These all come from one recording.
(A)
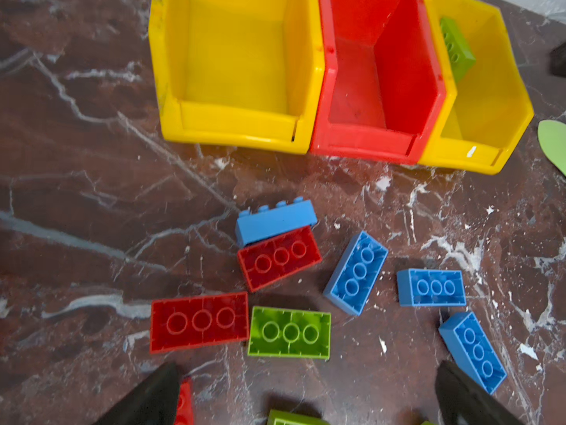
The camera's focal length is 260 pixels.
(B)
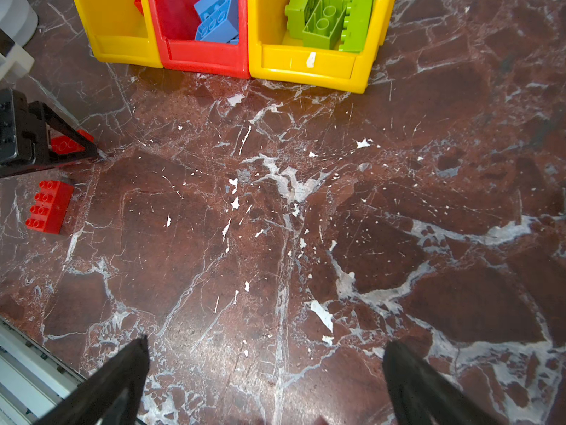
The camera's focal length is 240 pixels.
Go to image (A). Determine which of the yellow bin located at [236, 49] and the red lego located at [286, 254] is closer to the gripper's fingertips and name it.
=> the red lego
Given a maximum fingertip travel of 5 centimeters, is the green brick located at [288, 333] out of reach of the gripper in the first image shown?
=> yes
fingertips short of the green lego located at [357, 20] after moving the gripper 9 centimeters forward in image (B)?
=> yes
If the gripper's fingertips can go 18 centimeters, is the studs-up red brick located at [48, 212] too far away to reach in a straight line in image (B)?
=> yes
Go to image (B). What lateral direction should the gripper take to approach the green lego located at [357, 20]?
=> right
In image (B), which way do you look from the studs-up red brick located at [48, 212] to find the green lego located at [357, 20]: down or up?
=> up
